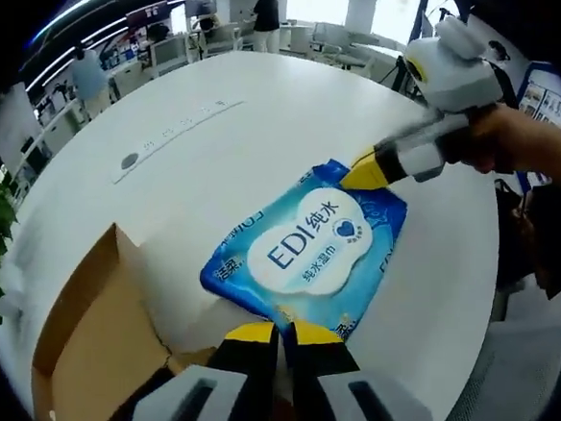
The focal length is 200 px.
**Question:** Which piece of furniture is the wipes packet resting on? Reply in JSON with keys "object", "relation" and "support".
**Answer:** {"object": "wipes packet", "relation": "on", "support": "white table"}

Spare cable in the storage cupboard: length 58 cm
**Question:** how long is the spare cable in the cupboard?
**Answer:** 58 cm

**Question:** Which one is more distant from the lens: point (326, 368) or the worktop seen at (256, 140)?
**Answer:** the worktop seen at (256, 140)

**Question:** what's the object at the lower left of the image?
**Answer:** It's an open brown cardboard box.

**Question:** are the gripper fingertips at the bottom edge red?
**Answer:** No, they're yellow and black.

